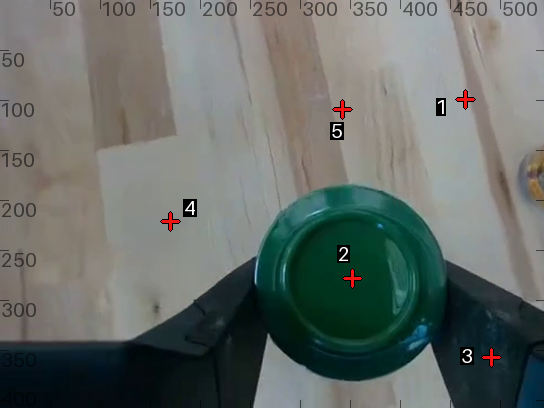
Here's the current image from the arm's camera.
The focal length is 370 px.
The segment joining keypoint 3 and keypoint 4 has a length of 6.7 inches.
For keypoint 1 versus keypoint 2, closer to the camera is keypoint 2.
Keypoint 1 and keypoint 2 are 7.0 inches apart.
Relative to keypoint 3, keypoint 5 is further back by 5.8 inches.
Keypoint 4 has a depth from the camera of 8.0 inches.
